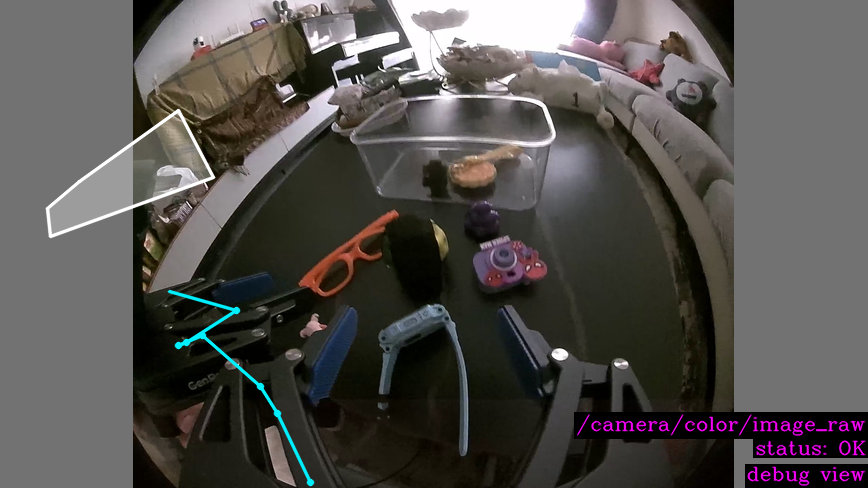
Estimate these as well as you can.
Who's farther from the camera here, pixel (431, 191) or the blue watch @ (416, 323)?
That's pixel (431, 191).
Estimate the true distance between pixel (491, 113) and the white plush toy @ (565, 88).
Close to 325 mm.
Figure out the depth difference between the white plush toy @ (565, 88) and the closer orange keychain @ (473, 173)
Something like 159 mm.
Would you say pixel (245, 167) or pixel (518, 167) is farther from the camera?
Probably pixel (245, 167).
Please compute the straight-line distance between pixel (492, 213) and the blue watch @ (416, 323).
About 137 mm, straight-line.
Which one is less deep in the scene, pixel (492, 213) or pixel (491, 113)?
Pixel (492, 213) sits closer.
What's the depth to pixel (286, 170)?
The camera is 1401 mm from pixel (286, 170).
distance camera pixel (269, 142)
Around 1044 mm.
